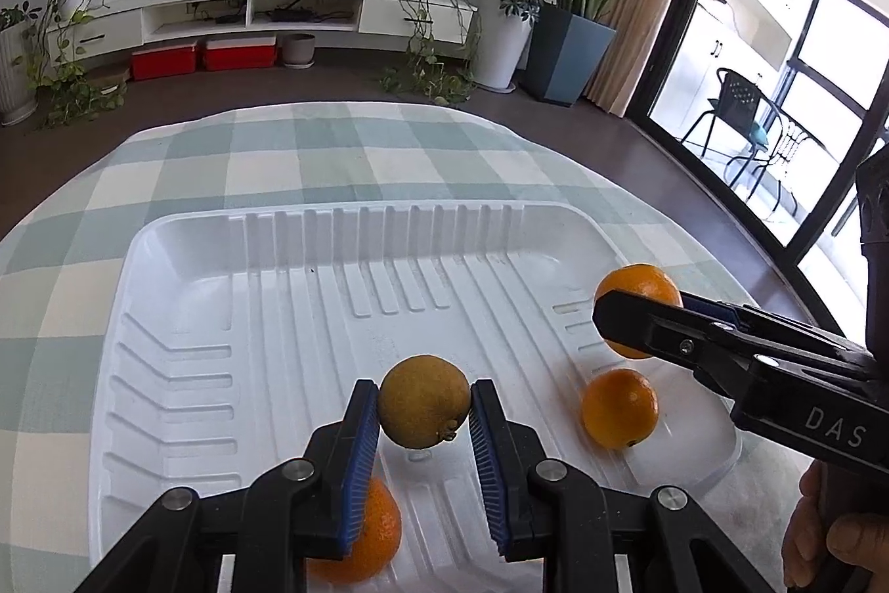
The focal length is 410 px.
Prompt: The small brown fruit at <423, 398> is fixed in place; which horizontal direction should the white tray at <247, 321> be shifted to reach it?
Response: Right

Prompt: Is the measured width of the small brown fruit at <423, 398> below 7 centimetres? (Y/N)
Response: Y

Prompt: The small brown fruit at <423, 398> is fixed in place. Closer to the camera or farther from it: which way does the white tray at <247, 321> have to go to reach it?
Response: Closer

